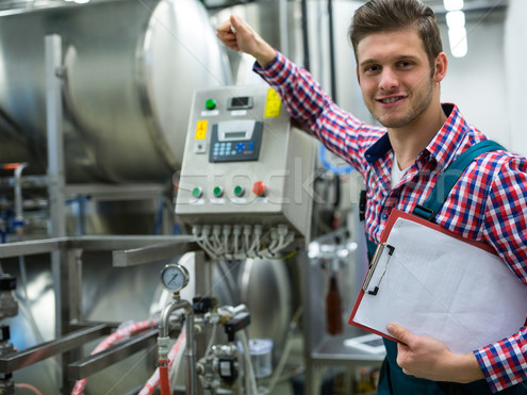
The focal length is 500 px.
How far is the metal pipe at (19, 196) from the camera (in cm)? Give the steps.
Opposite edges: (21, 162), (18, 235)
Real size: about 30.8 cm
Apparent size = sqrt((21 - 18)^2 + (235 - 162)^2) = 73 px
Distance = focal length * real size / apparent size = 500 * 30.8 / 73 = 211.0 cm
